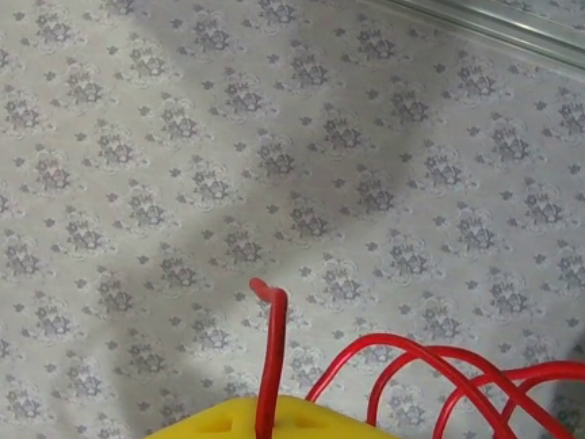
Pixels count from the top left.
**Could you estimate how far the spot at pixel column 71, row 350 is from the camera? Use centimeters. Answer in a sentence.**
The range from the camera to the spot at pixel column 71, row 350 is 65.5 cm.

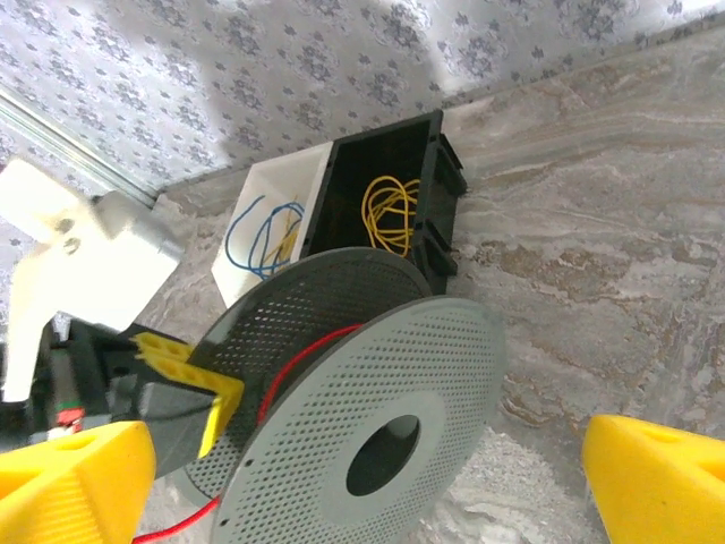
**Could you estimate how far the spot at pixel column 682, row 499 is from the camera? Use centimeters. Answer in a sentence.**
The range from the camera to the spot at pixel column 682, row 499 is 6.7 cm.

